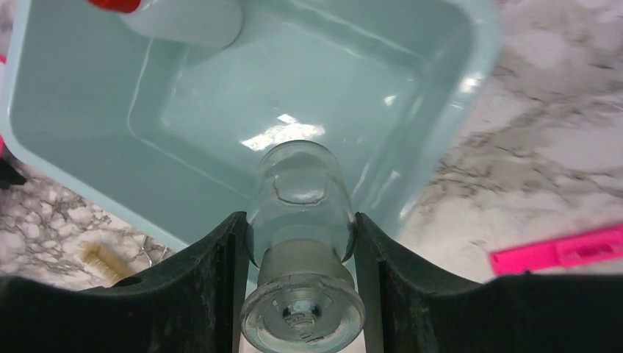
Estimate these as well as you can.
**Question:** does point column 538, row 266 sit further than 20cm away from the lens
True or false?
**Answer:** True.

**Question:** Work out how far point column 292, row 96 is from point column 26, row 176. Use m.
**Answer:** Around 0.390m.

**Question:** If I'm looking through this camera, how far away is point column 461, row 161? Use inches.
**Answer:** Around 11.9in.

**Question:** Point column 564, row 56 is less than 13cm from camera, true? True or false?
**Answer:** False.

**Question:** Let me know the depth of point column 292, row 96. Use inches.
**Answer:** Around 12.8in.

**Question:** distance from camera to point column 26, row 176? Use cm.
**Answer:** Around 42.8cm.

